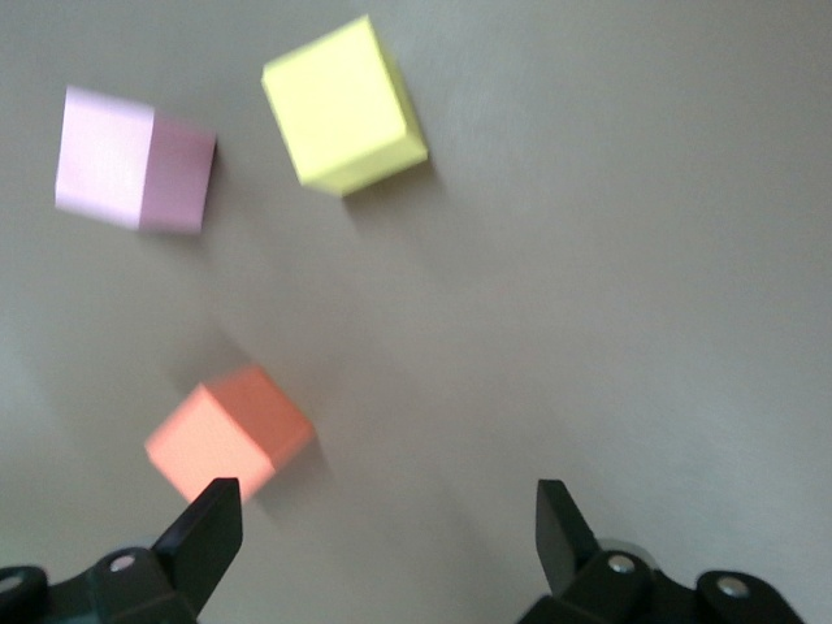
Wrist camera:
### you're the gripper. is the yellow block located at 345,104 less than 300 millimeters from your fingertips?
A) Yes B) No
A) Yes

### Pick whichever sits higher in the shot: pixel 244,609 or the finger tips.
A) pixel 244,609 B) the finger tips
B) the finger tips

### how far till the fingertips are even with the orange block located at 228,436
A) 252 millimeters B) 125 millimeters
B) 125 millimeters

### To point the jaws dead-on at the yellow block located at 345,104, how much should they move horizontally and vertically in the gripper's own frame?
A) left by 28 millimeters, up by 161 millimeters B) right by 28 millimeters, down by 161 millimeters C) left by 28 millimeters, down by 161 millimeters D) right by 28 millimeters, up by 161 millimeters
A) left by 28 millimeters, up by 161 millimeters

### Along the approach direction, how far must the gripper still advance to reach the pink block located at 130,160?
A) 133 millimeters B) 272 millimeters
A) 133 millimeters

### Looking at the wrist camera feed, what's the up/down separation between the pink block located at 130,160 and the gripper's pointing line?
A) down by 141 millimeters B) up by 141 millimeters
B) up by 141 millimeters

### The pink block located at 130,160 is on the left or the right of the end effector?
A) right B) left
B) left

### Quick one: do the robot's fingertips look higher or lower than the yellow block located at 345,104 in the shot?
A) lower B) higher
A) lower

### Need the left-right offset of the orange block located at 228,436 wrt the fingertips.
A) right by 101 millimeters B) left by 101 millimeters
B) left by 101 millimeters

